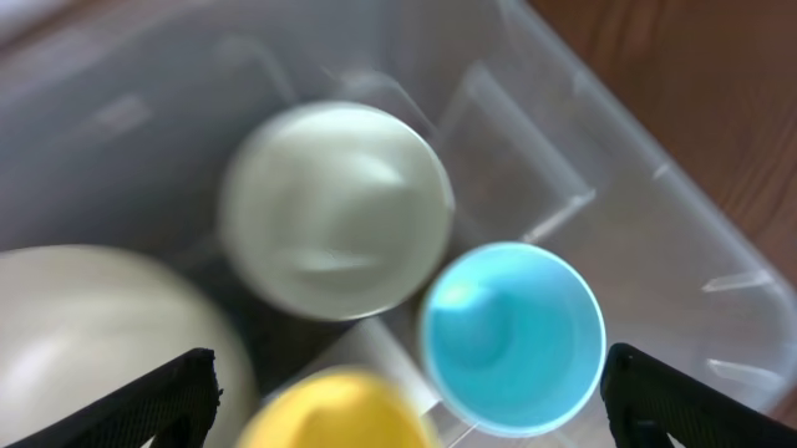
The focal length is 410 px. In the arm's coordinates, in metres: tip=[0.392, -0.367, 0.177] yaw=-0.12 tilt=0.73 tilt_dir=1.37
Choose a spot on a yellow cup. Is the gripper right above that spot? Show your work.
Yellow cup: pixel (336, 417)
Going straight down, the gripper lands at: (379, 347)
Error right in the image ~ -0.017 m
Error up in the image ~ -0.022 m
Image right, in the arm's axes = (cos(yaw), sin(yaw)) = (cos(-0.12), sin(-0.12)) = (0.993, -0.120)
Image up, in the arm's axes = (-sin(yaw), cos(yaw)) = (0.120, 0.993)
Move = error right * image right + error up * image up = -0.017 * (0.993, -0.120) + (-0.022) * (0.120, 0.993) = (-0.020, -0.020) m
Target = tip + move = (0.392, -0.367) + (-0.020, -0.020) = (0.372, -0.387) m
Distance to move = sqrt((-0.020)**2 + (-0.020)**2) = 0.028 m
Lined up (within 0.02 m)? 0.028 >= 0.02, so no
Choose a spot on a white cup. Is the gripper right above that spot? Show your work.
White cup: pixel (336, 204)
Going straight down, the gripper lands at: (379, 347)
Error right in the image ~ -0.028 m
Error up in the image ~ 0.080 m
Image right, in the arm's axes = (cos(yaw), sin(yaw)) = (cos(-0.12), sin(-0.12)) = (0.993, -0.120)
Image up, in the arm's axes = (-sin(yaw), cos(yaw)) = (0.120, 0.993)
Move = error right * image right + error up * image up = -0.028 * (0.993, -0.120) + 0.080 * (0.120, 0.993) = (-0.018, 0.083) m
Target = tip + move = (0.392, -0.367) + (-0.018, 0.083) = (0.374, -0.284) m
Distance to move = sqrt((-0.018)**2 + 0.083**2) = 0.085 m
Lined up (within 0.02 m)? 0.085 >= 0.02, so no
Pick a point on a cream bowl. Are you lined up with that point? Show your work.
Cream bowl: pixel (86, 336)
Going straight down, the gripper lands at: (379, 347)
Error right in the image ~ -0.138 m
Error up in the image ~ 0.005 m
Image right, in the arm's axes = (cos(yaw), sin(yaw)) = (cos(-0.12), sin(-0.12)) = (0.993, -0.120)
Image up, in the arm's axes = (-sin(yaw), cos(yaw)) = (0.120, 0.993)
Move = error right * image right + error up * image up = -0.138 * (0.993, -0.120) + 0.005 * (0.120, 0.993) = (-0.136, 0.022) m
Target = tip + move = (0.392, -0.367) + (-0.136, 0.022) = (0.256, -0.345) m
Distance to move = sqrt((-0.136)**2 + 0.022**2) = 0.138 m
Lined up (within 0.02 m)? 0.138 >= 0.02, so no
